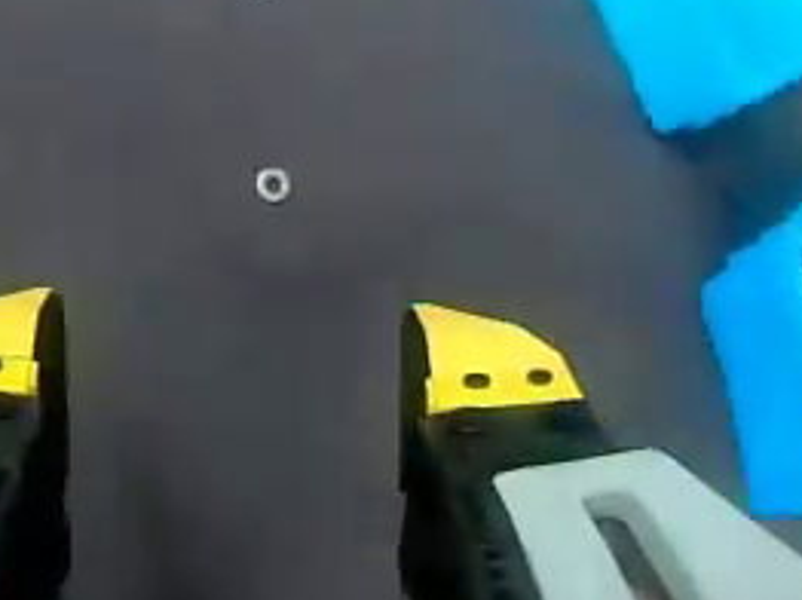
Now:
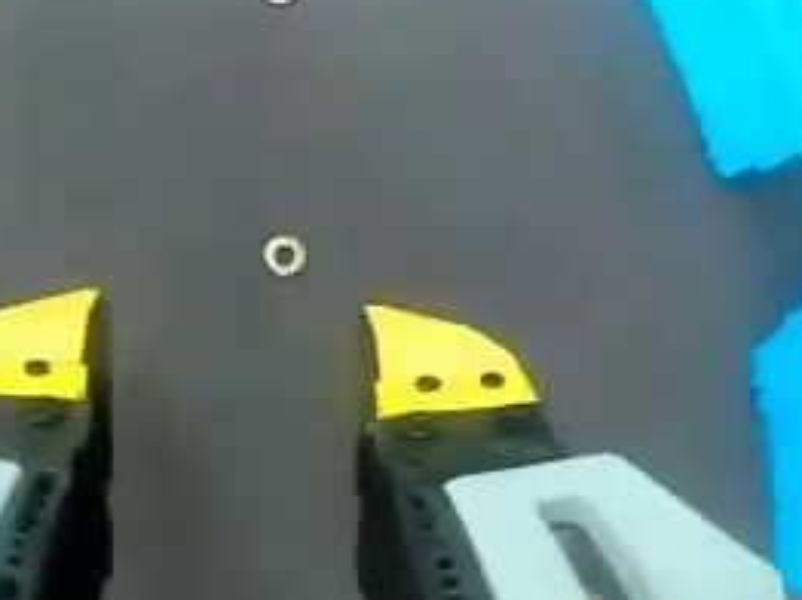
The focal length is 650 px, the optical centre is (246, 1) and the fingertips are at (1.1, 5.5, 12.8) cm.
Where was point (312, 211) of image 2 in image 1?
[288, 186]
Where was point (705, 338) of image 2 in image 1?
[655, 285]
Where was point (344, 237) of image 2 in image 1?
[317, 209]
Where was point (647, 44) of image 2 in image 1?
[588, 23]
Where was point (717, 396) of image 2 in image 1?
[669, 334]
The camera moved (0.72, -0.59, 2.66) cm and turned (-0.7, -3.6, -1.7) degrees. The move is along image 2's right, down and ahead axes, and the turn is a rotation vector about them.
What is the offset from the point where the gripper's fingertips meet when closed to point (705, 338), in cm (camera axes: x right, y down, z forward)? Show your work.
Match in image 1: (655, 285)
Lens distortion: too large to triangulate
Depth ≈ 14.9 cm
Right of the camera ≈ 14.8 cm
Down from the camera ≈ 10.8 cm
From the fingertips = (right, down, depth) - fingertips = (14.8, 10.8, 14.9) - (1.1, 5.5, 12.8) = (13.7, 5.3, 2.1) cm
If I closed now, would that point be between the fingertips? no
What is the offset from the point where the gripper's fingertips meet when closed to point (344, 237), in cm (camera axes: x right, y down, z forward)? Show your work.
Match in image 1: (317, 209)
Lens distortion: too large to triangulate
Depth ≈ 15.7 cm
Right of the camera ≈ 2.5 cm
Down from the camera ≈ 6.0 cm
From the fingertips = (right, down, depth) - fingertips = (2.5, 6.0, 15.7) - (1.1, 5.5, 12.8) = (1.4, 0.5, 2.9) cm
If I closed now, would that point be between the fingertips? no
